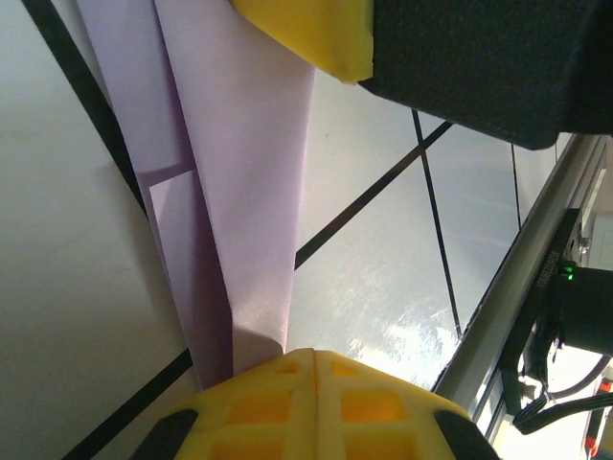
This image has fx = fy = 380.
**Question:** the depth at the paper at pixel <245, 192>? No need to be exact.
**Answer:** 0.08m

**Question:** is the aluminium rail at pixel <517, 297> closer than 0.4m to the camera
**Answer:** yes

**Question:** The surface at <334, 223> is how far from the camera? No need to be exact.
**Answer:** 0.11m

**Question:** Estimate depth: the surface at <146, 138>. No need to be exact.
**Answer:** 0.07m

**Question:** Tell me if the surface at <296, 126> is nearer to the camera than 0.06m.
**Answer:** no

